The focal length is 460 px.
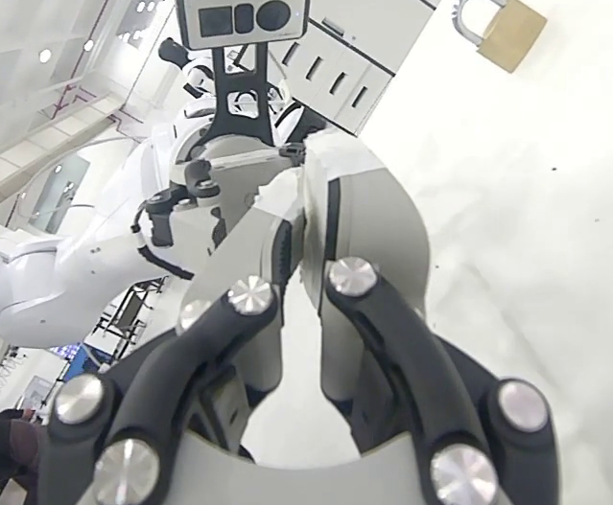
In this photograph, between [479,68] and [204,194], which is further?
[479,68]

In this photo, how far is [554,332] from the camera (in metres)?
0.21

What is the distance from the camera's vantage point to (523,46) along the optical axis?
1.010 ft

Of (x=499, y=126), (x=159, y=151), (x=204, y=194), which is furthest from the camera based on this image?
(x=159, y=151)

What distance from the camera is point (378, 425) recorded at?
0.09 meters

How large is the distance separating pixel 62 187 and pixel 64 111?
1.13 metres

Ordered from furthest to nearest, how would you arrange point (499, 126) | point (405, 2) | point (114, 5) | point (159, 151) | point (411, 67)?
point (114, 5) > point (405, 2) > point (411, 67) > point (159, 151) > point (499, 126)

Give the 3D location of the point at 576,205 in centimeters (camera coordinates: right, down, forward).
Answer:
(12.8, -2.2, 22.0)

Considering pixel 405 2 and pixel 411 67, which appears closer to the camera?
pixel 411 67

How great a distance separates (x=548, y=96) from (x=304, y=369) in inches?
11.06

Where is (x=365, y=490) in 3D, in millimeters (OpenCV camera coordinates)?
(8, 29, 63)

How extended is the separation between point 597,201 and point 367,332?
0.581ft

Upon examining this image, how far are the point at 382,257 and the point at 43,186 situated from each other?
6664mm

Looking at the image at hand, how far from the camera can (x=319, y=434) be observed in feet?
1.15

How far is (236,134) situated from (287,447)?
24.7 cm

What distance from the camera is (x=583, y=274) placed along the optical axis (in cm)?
20.4

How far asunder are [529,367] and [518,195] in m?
0.10

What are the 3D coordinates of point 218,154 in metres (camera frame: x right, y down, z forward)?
(-0.047, -0.054, 0.250)

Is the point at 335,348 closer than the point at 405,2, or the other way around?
the point at 335,348

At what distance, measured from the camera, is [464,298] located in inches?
10.81

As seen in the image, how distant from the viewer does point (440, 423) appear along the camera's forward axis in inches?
2.68

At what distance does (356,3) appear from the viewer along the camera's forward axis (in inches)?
87.41

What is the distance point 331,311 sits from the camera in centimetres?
9.0
